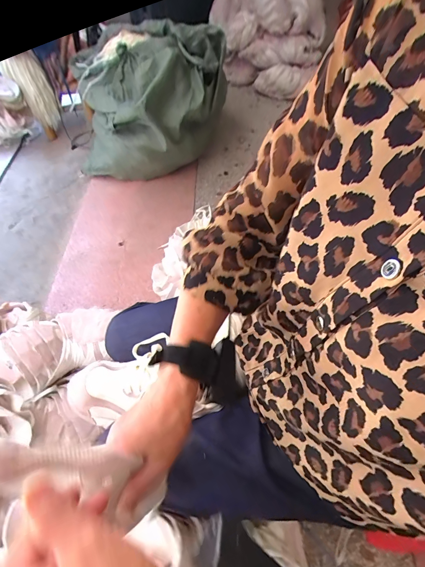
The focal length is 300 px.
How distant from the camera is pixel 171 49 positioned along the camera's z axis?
1201 millimetres

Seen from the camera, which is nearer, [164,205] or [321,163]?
[321,163]

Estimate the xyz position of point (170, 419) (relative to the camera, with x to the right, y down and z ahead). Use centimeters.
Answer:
(-3.8, 12.2, 26.5)

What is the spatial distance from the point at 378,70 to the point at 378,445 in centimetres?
24.3

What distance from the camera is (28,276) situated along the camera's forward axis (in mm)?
1229

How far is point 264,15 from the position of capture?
1598 mm

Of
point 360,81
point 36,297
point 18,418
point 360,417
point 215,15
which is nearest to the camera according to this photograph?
point 360,81

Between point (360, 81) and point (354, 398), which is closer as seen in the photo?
point (360, 81)

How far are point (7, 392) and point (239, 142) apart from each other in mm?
1494

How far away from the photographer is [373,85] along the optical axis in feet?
0.60

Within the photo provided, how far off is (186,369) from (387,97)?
0.26 metres

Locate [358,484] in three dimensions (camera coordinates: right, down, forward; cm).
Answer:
(12.4, 17.0, 25.1)

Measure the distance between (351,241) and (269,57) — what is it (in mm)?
1933

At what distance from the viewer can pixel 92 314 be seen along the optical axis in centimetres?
79.9

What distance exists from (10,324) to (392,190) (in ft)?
2.97

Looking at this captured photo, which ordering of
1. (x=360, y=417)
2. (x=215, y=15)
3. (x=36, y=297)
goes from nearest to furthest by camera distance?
(x=360, y=417), (x=36, y=297), (x=215, y=15)

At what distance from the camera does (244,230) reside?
12.14 inches

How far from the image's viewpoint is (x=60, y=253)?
1.26 meters

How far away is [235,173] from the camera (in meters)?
1.49

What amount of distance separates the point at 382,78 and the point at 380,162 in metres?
0.05

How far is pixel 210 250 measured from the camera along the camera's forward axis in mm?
310

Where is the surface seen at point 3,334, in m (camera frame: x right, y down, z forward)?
(-0.530, 0.130, 0.750)

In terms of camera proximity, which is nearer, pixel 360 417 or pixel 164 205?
pixel 360 417
